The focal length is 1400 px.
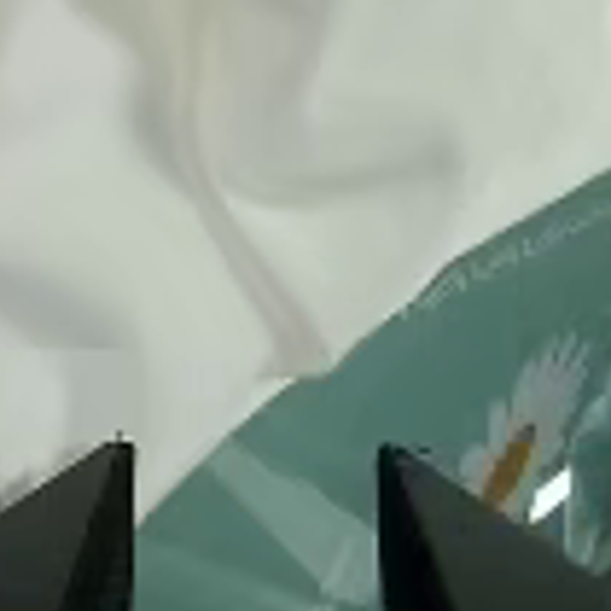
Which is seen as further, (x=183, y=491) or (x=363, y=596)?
(x=363, y=596)

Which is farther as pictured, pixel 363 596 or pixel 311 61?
pixel 363 596

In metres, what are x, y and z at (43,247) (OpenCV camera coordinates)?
(-0.045, -0.010, 0.237)

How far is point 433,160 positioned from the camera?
0.34m

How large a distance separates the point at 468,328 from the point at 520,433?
0.11 m

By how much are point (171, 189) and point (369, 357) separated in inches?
5.43

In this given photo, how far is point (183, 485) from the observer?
33.6 centimetres

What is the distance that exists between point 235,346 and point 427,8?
3.44 inches

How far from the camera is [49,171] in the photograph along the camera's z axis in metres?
0.23

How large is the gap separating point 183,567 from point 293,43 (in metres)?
0.14

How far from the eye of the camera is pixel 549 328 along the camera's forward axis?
51.5cm

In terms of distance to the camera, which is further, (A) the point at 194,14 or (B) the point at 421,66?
(B) the point at 421,66

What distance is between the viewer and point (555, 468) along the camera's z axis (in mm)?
614

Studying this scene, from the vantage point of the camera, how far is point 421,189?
340 mm

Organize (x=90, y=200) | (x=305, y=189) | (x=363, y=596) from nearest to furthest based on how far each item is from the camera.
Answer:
1. (x=90, y=200)
2. (x=305, y=189)
3. (x=363, y=596)

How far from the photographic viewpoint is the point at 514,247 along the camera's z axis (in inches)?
17.61

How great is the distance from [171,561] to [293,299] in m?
0.08

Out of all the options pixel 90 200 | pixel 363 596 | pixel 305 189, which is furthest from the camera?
pixel 363 596

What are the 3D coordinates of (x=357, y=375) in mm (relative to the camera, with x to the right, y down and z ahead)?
(15, 20, 393)

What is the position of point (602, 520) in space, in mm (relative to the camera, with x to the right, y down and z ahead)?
(155, 113, 738)

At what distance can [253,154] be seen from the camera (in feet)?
0.92

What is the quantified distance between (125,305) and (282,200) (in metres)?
0.05

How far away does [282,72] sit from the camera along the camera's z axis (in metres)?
0.28
